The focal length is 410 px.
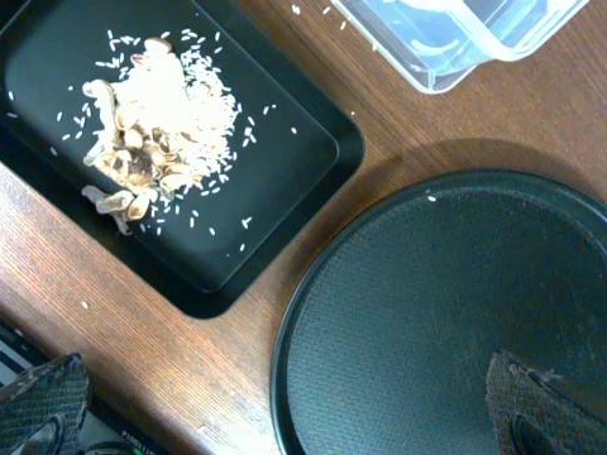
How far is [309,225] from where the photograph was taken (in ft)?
1.131

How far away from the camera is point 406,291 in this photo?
1.186ft

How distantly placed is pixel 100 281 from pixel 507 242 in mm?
350

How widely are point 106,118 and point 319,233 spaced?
19.0 cm

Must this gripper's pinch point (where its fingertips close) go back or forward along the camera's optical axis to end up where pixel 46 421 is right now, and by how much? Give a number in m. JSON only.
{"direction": "back", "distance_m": 0.017}

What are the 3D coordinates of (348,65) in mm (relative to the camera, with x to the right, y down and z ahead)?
(36, -132, 335)

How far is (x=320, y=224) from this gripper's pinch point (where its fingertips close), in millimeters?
254

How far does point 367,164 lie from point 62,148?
243mm

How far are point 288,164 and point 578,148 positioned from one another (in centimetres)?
26.2

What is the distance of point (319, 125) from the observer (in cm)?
33.5

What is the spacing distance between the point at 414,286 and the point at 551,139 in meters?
0.179

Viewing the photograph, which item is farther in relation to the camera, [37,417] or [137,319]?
[137,319]

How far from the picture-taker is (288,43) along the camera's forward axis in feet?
1.071

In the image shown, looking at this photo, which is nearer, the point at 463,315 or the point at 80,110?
the point at 80,110

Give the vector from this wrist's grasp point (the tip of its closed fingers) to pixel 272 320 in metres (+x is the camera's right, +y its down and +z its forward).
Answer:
(-0.023, 0.045, 0.255)

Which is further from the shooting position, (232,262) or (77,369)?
(232,262)

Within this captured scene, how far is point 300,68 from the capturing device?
30.1 centimetres

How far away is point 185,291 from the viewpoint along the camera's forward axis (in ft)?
1.077

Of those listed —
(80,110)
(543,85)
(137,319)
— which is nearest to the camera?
(80,110)

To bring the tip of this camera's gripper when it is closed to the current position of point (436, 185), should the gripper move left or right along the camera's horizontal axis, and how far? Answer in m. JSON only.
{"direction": "right", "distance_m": 0.115}

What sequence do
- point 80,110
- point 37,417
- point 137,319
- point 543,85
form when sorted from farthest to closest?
1. point 543,85
2. point 137,319
3. point 80,110
4. point 37,417

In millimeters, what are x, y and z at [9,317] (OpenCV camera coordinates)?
(-236, 73, 320)

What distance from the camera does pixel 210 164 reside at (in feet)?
1.070

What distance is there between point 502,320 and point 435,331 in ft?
0.213

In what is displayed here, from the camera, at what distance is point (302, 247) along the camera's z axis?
1.137ft

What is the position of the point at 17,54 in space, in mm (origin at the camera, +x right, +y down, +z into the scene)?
(-215, -130, 299)

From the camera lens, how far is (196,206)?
1.081 feet
